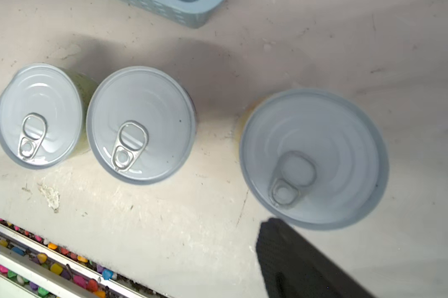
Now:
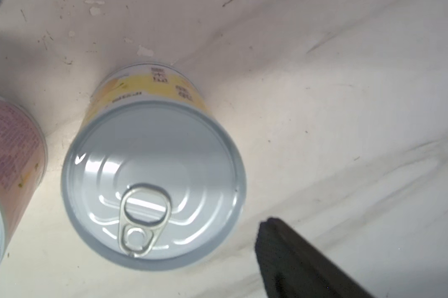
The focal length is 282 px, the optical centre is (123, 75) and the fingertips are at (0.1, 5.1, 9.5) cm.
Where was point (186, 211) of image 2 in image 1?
[330, 187]
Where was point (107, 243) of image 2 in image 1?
[259, 190]
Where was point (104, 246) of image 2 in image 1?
[256, 192]
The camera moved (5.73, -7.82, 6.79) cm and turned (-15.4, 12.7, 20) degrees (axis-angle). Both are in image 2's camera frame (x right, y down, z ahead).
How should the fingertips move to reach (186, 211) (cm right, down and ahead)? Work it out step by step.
Match in image 1: (330, 187)
Lens distortion: small
Without the rotation = (330, 187) rotated by (15.4, -12.7, -20) degrees = (251, 44)
Disparity in y = 44 - 211 = -167 px
Pixels from centre = 44 - 75 = -31 px
Depth = (focal length * move down - pixels from centre * move ahead) / disparity = (282 * (-7.82) - (-31) * 6.79) / (-167) = (-2205.24 - (-210.49)) / (-167) = -1994.75 / (-167) = 11.9 cm
Right of the camera: about 2.7 cm
Down from the camera: about 5.4 cm
Offset = (right, down, depth) - fingertips = (2.7, 5.4, 11.9) - (0.1, 5.1, 9.5) = (2.6, 0.3, 2.4) cm
If I closed now, would that point be between the fingertips? no
